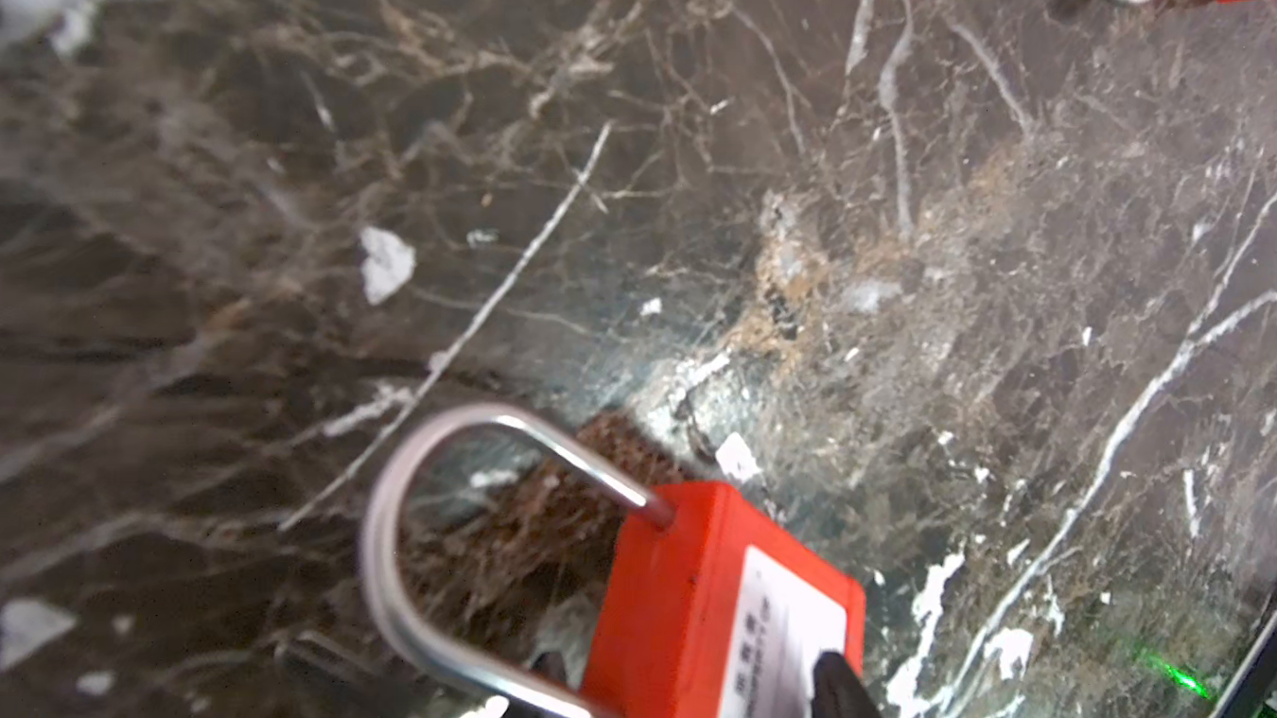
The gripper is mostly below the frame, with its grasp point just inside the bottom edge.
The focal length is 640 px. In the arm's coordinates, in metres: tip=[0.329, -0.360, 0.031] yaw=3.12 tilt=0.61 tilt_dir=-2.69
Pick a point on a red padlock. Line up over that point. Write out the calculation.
Red padlock: at (726, 606)
Going straight down, the gripper lands at: (681, 692)
Gap right in the picture ≈ 0.004 m
Gap up in the picture ≈ 0.015 m
Picture right, in the arm's axes = (cos(yaw), sin(yaw)) = (cos(3.12), sin(3.12)) = (-1.000, 0.022)
Picture up, in the arm's axes = (-sin(yaw), cos(yaw)) = (-0.022, -1.000)
Move = gap right × picture right + gap up × picture up = 0.004 × (-1.000, 0.022) + 0.015 × (-0.022, -1.000) = (-0.004, -0.015) m
Goal = tip + move = (0.329, -0.360) + (-0.004, -0.015) = (0.325, -0.375) m
Length of the move = √((-0.004)² + (-0.015)²) = 0.016 m
Lined up to begin with (within 0.02 m)? 0.016 < 0.02, so yes
